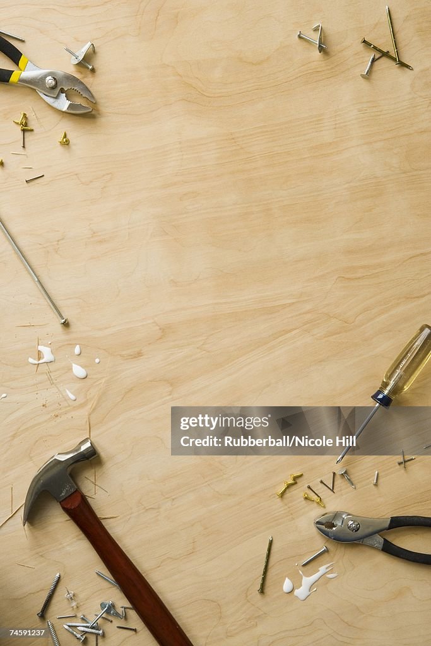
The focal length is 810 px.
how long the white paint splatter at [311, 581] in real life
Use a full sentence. The maximum extent of the white paint splatter at [311, 581] is roughly 5.7 cm.
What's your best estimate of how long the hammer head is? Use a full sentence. The estimated length of the hammer head is 11.9 cm.
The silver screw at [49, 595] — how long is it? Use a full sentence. The span of the silver screw at [49, 595] along its longest direction is 5.6 cm.
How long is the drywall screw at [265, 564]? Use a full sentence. Based on the photo, the length of the drywall screw at [265, 564] is estimated at 6.5 cm.
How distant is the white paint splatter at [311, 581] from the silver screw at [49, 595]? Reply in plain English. Straight-line distance, the silver screw at [49, 595] to the white paint splatter at [311, 581]: 29.9 cm.
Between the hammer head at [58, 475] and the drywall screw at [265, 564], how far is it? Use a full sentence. A string stretched from the drywall screw at [265, 564] to the hammer head at [58, 475] would measure 25.6 cm.
